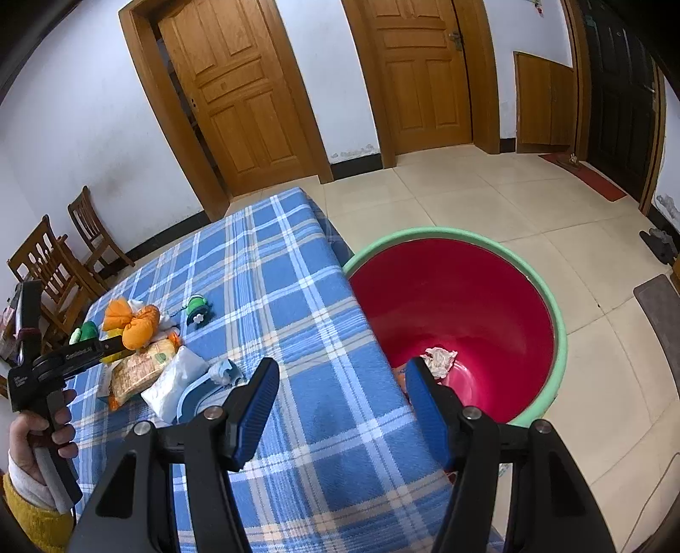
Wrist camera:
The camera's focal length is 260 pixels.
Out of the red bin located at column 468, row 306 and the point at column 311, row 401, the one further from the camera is the red bin located at column 468, row 306.
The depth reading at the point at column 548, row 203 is 1.06 meters.
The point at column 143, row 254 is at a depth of 1.86 meters.
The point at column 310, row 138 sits 1.44 meters from the camera.
